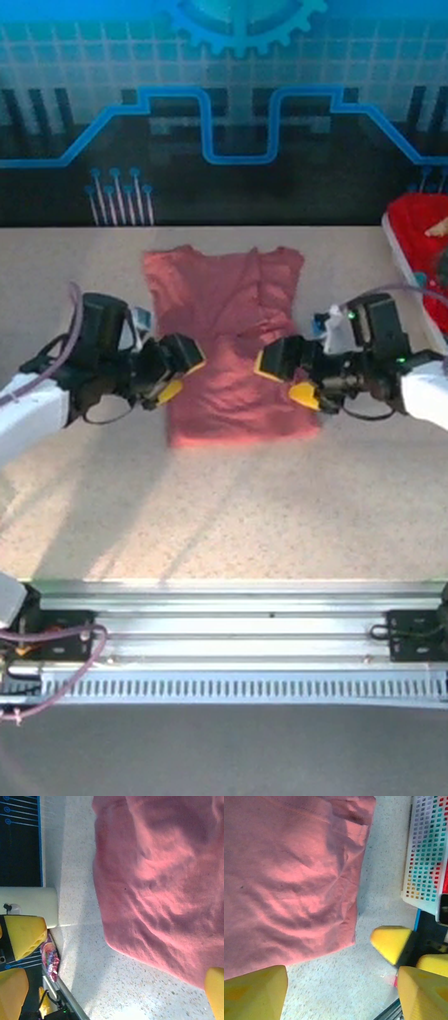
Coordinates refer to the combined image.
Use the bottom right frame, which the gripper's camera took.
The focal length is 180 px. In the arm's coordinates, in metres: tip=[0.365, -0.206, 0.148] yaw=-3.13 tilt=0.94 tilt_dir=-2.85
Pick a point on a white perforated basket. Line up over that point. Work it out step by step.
White perforated basket: at (426, 847)
Spot straight below the gripper: (237, 927)
Error right in the image ≈ 0.415 m
Error up in the image ≈ 0.089 m
Image right, in the arm's axes = (cos(yaw), sin(yaw)) = (cos(-3.13), sin(-3.13)) = (-1.000, -0.012)
Image up, in the arm's axes = (-sin(yaw), cos(yaw)) = (0.012, -1.000)
Move = error right × image right + error up × image up = 0.415 × (-1.000, -0.012) + 0.089 × (0.012, -1.000) = (-0.414, -0.094) m
Goal = tip + move = (0.365, -0.206) + (-0.414, -0.094) = (-0.049, -0.300) m
Distance to move = √((-0.414)² + (-0.094)²) = 0.425 m
Lined up before moving (within 0.02 m)? 0.425 ≥ 0.02, so no
